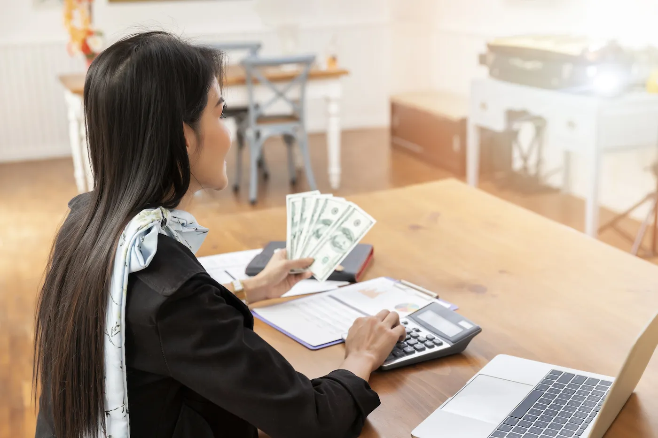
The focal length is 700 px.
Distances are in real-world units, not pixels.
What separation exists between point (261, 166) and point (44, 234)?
1658mm

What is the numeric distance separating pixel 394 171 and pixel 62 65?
284cm

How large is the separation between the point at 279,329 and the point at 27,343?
1825 mm

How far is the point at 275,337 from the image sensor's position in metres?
1.22

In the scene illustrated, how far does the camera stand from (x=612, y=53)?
3.34 metres

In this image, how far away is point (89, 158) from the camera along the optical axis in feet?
3.10

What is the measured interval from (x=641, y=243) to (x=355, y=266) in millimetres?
2548

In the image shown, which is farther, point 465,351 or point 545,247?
point 545,247

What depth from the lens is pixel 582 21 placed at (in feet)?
13.3

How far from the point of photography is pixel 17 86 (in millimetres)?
5566

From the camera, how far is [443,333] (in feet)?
3.78

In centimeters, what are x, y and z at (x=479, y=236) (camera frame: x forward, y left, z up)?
(166, -36, -4)

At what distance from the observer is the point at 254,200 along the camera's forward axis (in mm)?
4363

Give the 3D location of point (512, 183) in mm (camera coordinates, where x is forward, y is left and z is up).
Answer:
(4516, -1180, 230)

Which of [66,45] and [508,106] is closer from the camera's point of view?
[508,106]

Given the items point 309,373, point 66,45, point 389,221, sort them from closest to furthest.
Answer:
point 309,373, point 389,221, point 66,45

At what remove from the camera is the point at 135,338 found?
870 mm

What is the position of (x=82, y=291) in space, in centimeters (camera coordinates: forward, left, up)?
(88, 31, -9)

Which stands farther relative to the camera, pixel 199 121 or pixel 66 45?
pixel 66 45

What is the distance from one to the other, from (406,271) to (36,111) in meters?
4.98

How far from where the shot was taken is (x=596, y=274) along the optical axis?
1412 mm

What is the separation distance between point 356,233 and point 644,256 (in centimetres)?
248

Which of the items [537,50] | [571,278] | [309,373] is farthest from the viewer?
[537,50]
